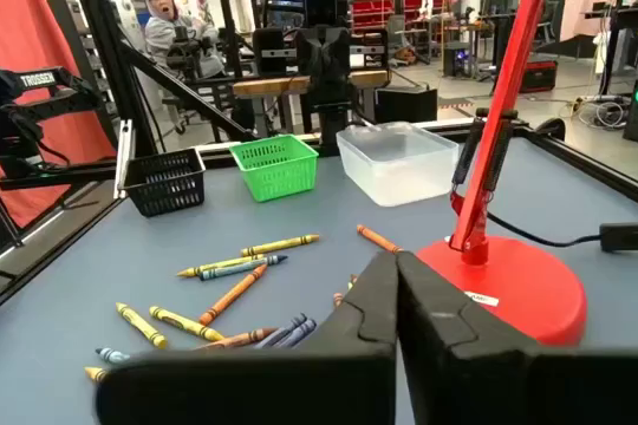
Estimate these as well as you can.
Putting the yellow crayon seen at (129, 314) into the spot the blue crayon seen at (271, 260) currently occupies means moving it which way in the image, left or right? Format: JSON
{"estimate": "right"}
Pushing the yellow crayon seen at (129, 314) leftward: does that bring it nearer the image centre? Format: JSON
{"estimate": "no"}
